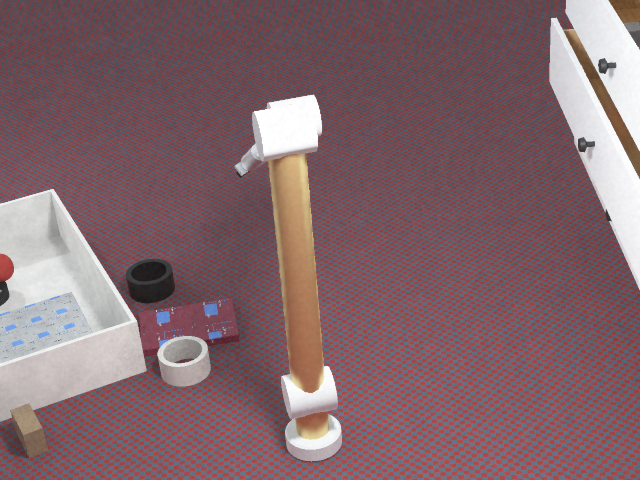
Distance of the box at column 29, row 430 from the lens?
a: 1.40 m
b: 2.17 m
b: 2.17 m
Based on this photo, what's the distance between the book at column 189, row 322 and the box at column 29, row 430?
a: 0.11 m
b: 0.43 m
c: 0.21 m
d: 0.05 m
b: 0.43 m
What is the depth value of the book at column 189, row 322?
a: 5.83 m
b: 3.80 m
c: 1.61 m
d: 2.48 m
d: 2.48 m
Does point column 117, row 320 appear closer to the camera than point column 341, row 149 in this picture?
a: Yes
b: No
a: Yes
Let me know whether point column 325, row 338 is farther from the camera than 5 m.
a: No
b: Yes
a: No
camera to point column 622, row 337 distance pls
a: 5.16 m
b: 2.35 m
b: 2.35 m
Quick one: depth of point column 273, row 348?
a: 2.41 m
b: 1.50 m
a: 2.41 m
